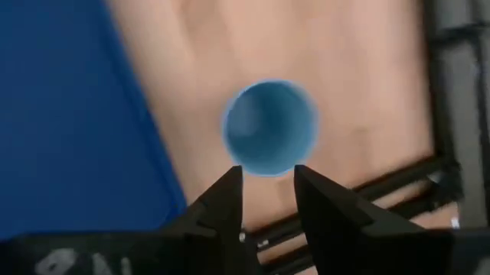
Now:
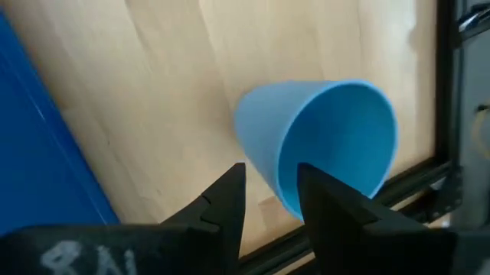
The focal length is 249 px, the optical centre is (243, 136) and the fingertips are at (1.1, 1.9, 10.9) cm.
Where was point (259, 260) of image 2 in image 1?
[274, 229]
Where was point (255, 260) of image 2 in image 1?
[271, 229]
